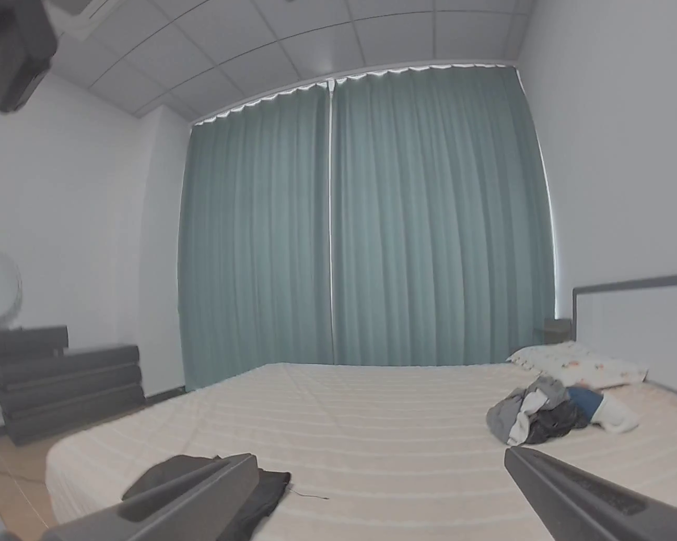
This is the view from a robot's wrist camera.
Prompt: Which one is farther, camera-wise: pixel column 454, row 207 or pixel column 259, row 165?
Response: Pixel column 259, row 165

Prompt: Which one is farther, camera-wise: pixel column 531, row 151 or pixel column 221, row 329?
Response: Pixel column 221, row 329

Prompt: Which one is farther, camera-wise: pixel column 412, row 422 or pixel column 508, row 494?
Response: Pixel column 412, row 422

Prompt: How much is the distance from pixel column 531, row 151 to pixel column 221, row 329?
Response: 304cm

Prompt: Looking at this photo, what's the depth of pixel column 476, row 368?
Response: 134cm

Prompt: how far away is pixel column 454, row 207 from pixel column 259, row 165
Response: 174cm

